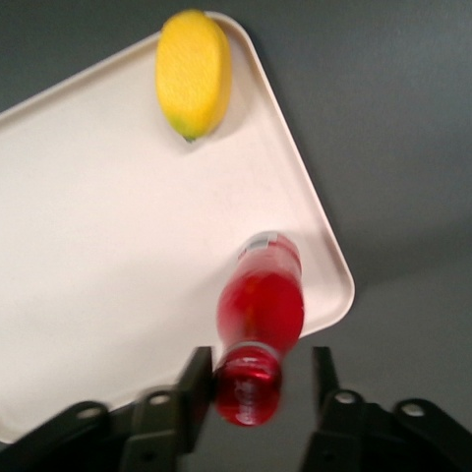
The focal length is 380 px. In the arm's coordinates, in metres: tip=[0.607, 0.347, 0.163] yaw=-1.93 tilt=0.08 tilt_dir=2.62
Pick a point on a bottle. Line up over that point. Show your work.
Bottle: pixel (261, 302)
Spot straight below the gripper: (257, 366)
Gap right in the picture ≈ 0.000 m
Gap up in the picture ≈ 0.013 m
Picture right, in the arm's axes = (cos(yaw), sin(yaw)) = (cos(-1.93), sin(-1.93)) = (-0.352, -0.936)
Picture up, in the arm's axes = (-sin(yaw), cos(yaw)) = (0.936, -0.352)
Move = gap right × picture right + gap up × picture up = 0.000 × (-0.352, -0.936) + 0.013 × (0.936, -0.352) = (0.012, -0.005) m
Goal = tip + move = (0.607, 0.347) + (0.012, -0.005) = (0.619, 0.342) m
Length of the move = √(0.012² + (-0.005)²) = 0.013 m
Lined up before the move (within 0.02 m)? 0.013 < 0.02, so yes
